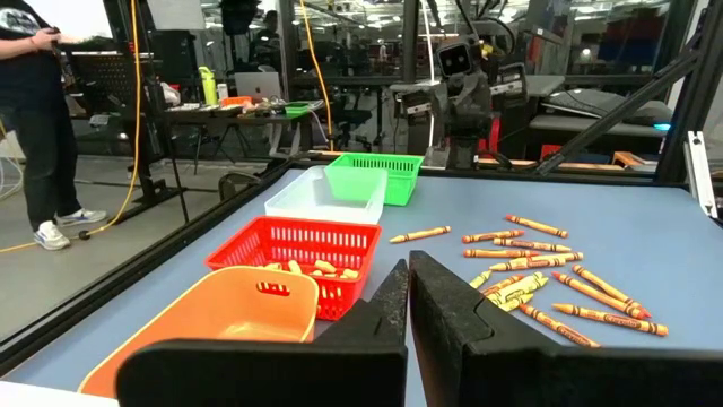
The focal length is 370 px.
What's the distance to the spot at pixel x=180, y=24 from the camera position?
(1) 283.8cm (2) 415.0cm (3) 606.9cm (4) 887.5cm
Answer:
1
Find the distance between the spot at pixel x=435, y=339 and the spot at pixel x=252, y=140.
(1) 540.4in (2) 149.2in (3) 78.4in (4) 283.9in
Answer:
2
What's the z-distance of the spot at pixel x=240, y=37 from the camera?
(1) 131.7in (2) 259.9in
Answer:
1
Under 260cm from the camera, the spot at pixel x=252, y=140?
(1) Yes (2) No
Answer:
2
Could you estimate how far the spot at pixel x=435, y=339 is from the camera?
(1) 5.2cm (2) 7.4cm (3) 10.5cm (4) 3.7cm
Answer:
2
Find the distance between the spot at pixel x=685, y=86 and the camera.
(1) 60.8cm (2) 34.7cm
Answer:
1
